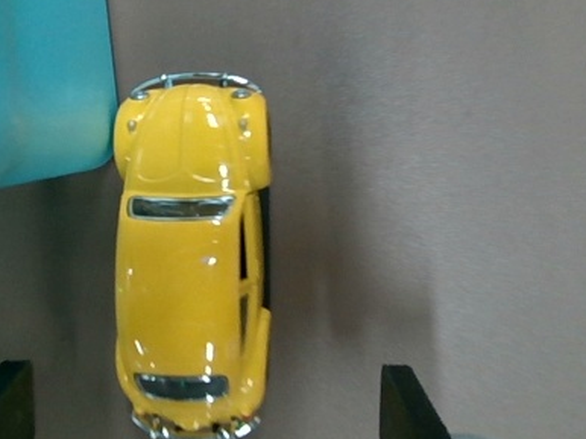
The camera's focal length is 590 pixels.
Question: A puck slides from the yellow beetle car horizontally toward the left border of the image. Will it go over the image's central vertical line?
Answer: no

Question: If this image were displayed normally, would the yellow beetle car show up on the left or right half?
Answer: left

